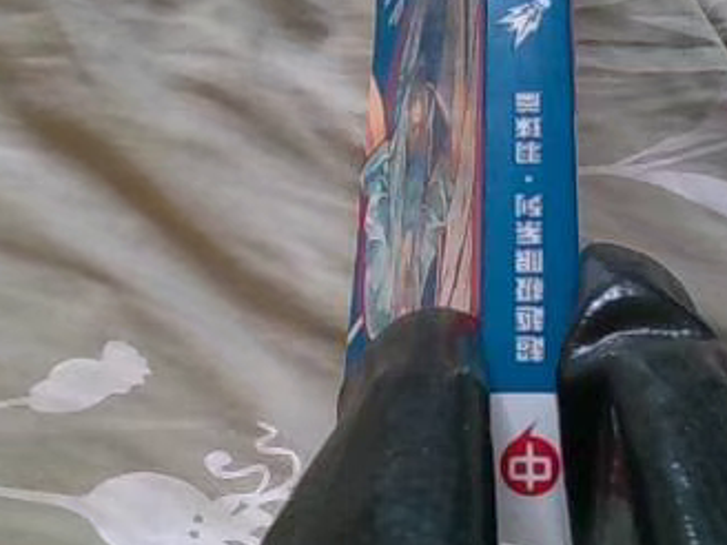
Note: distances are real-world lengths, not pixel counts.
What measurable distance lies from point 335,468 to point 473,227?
35 millimetres

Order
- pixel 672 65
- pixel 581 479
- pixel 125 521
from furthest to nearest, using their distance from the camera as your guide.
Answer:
pixel 672 65 → pixel 125 521 → pixel 581 479

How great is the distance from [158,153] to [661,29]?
15.6cm

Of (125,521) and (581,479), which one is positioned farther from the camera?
(125,521)

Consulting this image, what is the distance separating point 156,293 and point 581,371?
0.618 feet

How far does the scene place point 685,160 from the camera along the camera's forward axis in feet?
0.83

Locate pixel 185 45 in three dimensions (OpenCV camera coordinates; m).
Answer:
(-0.053, -0.068, 0.275)

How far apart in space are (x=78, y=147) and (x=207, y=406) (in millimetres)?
86

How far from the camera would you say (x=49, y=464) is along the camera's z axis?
0.23m

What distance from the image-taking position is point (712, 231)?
0.25 m

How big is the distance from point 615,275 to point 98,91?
21.6 cm

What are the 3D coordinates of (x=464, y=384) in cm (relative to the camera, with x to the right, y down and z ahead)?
(0.9, 1.0, 7.8)

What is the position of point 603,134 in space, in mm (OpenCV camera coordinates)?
(71, -41, 260)

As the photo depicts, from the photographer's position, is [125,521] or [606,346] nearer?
[606,346]

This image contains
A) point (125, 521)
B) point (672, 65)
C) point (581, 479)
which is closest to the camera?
point (581, 479)

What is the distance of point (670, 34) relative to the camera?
0.27 meters

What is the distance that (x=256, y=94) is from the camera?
10.62 inches

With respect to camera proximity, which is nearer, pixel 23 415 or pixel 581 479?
pixel 581 479

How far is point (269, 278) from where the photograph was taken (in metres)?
0.25

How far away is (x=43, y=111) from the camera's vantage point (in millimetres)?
271

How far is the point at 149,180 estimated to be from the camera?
26.1 cm

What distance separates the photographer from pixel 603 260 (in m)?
0.09
